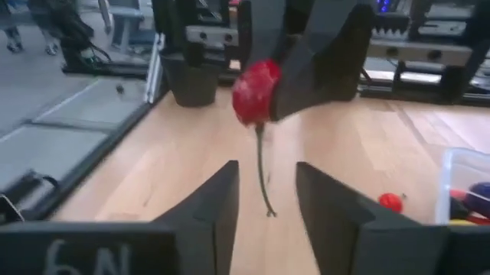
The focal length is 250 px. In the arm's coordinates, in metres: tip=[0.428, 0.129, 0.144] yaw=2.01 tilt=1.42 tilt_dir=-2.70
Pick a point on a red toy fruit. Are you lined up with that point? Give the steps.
Red toy fruit: at (390, 199)
Spot straight below the gripper: (268, 178)
Gap right in the image ≈ 0.154 m
Gap up in the image ≈ 0.119 m, after correcting for the viewing angle (in raw pixels, the point is below the landing spot)
Image right, in the arm's axes = (cos(yaw), sin(yaw)) = (cos(2.01), sin(2.01)) = (-0.425, 0.905)
Image up, in the arm's axes = (-sin(yaw), cos(yaw)) = (-0.905, -0.425)
Move = gap right * image right + gap up * image up = 0.154 * (-0.425, 0.905) + 0.119 * (-0.905, -0.425) = (-0.173, 0.089) m
Goal = tip + move = (0.428, 0.129) + (-0.173, 0.089) = (0.255, 0.218) m
Distance to move = sqrt((-0.173)^2 + 0.089^2) = 0.195 m
Lined up (within 0.02 m)? 0.195 >= 0.02, so no
